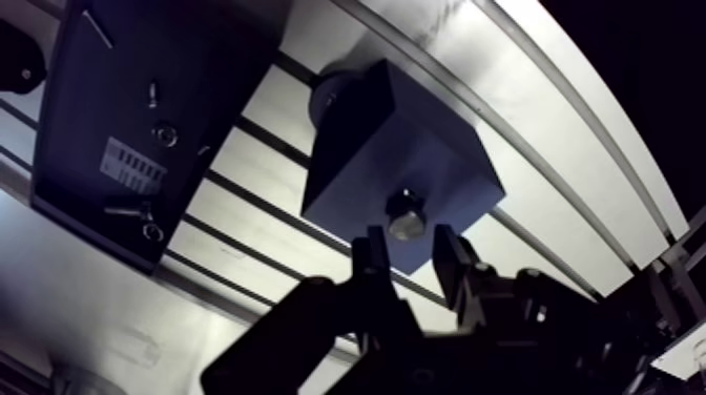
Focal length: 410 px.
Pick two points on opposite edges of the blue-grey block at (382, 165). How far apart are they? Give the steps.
Real size ≈ 10.1 cm
Edges: (322, 119), (463, 229)
Size in the image = sqrt((463 - 322)^2 + (229 - 119)^2) = 179 px
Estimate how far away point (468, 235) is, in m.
0.30
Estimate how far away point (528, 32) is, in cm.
20.1
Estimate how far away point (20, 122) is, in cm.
24.8
